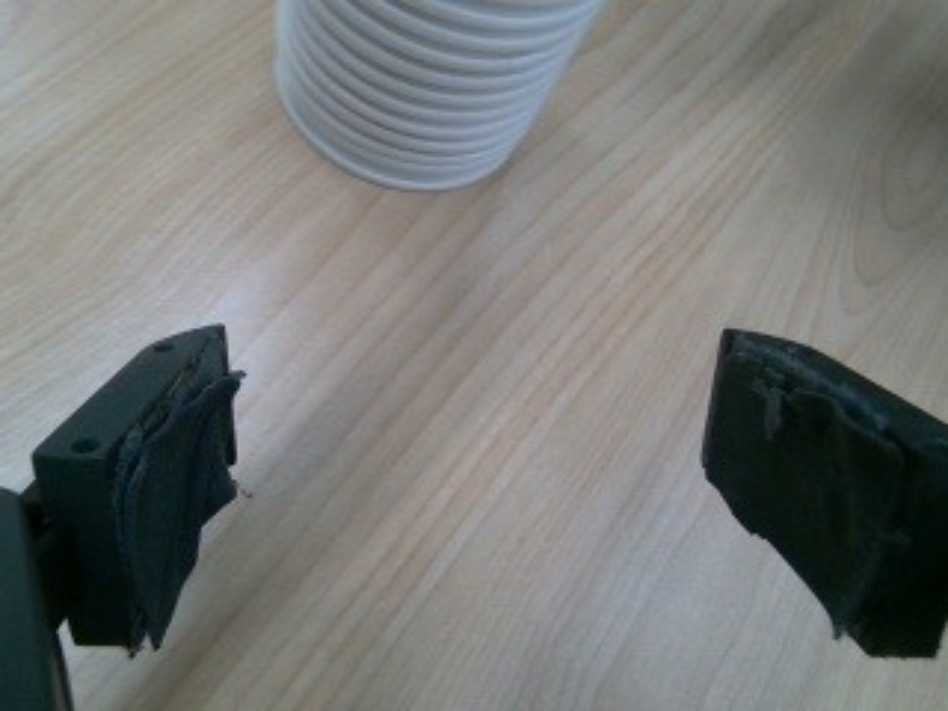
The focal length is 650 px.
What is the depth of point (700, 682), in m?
0.142
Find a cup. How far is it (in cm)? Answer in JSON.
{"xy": [416, 81], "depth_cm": 13.4}
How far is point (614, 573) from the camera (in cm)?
14.6
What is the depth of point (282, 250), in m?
0.155
